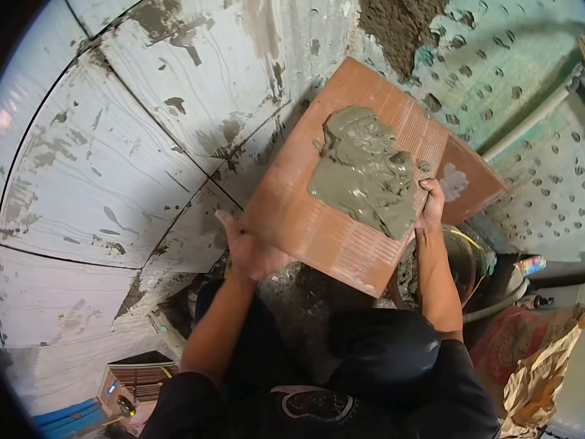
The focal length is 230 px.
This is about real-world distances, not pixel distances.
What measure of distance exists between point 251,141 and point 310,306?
0.521 metres

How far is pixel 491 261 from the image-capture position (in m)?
0.653

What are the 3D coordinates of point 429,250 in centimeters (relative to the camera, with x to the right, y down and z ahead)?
(24.8, 5.6, 35.2)

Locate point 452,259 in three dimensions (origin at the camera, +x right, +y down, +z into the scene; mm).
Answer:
(488, 123, 560)

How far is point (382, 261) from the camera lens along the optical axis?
33.2 centimetres

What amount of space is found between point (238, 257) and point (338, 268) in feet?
0.507

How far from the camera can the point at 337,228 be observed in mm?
324

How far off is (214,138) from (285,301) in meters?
0.542

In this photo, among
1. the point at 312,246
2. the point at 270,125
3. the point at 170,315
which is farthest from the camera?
the point at 170,315

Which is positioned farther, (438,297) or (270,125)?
(270,125)

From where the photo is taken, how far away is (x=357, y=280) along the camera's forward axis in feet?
1.077

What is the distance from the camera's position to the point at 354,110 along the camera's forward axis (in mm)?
294

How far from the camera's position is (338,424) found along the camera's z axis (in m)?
0.203

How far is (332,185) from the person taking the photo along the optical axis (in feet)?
1.088

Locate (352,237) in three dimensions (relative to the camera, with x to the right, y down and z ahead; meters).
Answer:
(0.088, 0.027, 0.328)

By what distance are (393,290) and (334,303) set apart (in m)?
0.239

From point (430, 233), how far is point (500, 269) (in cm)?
64.1

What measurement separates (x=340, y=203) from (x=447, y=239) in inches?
18.06

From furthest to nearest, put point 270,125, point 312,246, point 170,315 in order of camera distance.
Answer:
point 170,315, point 270,125, point 312,246

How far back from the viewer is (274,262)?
0.362 meters

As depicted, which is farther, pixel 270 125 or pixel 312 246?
pixel 270 125

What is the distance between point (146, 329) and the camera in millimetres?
599
